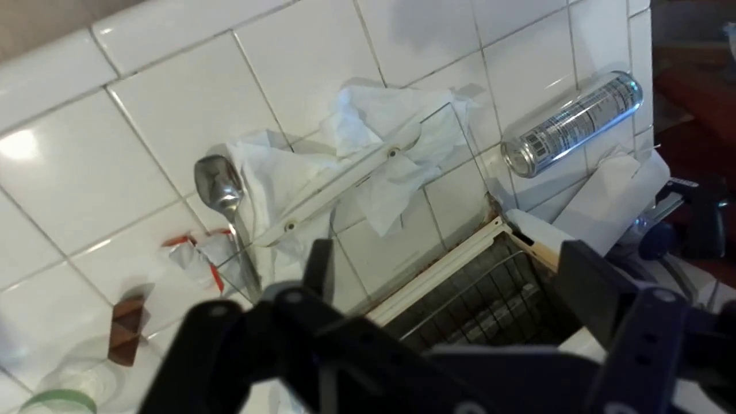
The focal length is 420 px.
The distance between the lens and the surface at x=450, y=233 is 20.4 in.
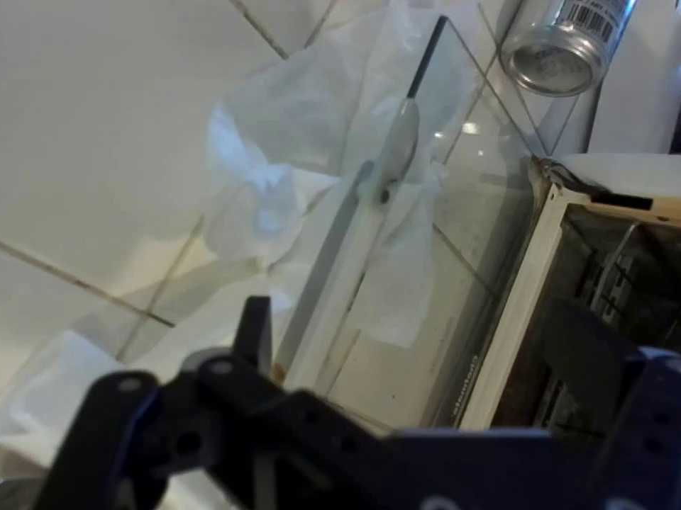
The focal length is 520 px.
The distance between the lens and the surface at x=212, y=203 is 7.4 in.
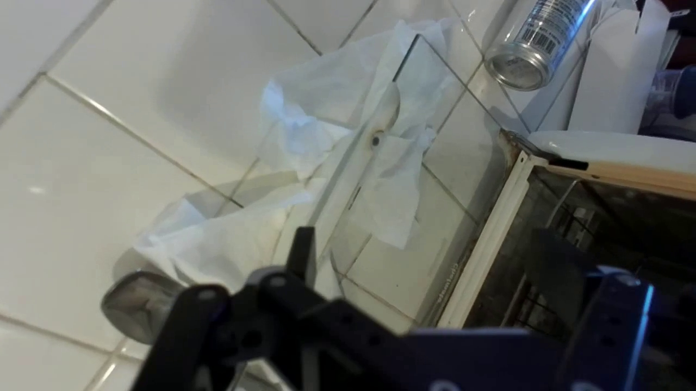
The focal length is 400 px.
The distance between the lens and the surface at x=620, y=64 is 16.2 in.
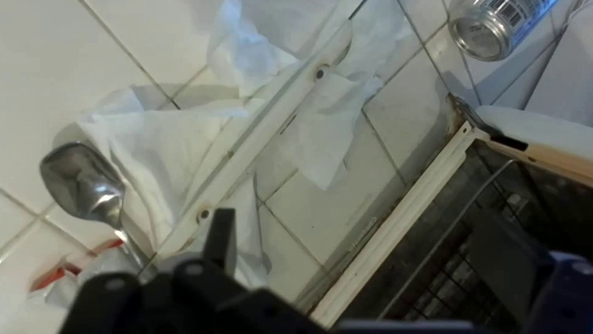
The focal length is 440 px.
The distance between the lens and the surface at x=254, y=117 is 11.7 in.
